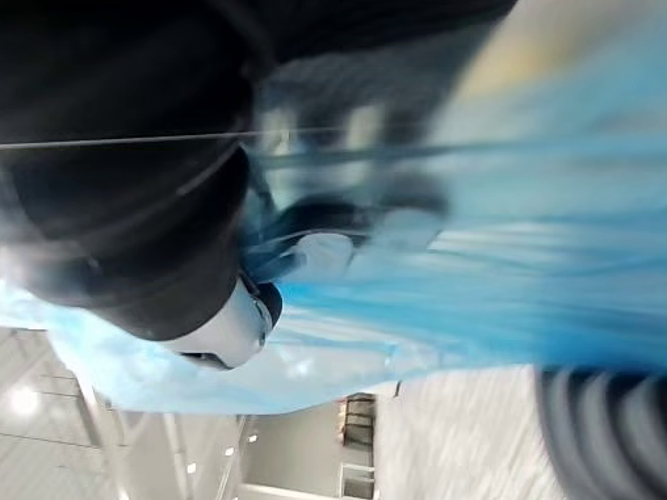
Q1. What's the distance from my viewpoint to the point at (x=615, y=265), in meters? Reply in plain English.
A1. The point at (x=615, y=265) is at a depth of 0.093 m.

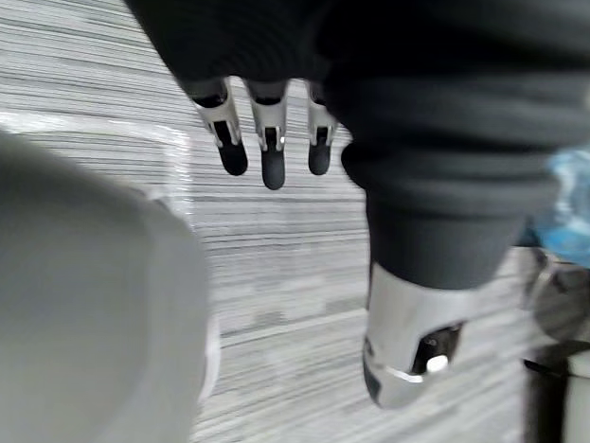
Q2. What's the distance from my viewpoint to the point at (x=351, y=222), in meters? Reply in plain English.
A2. The point at (x=351, y=222) is at a depth of 0.732 m.

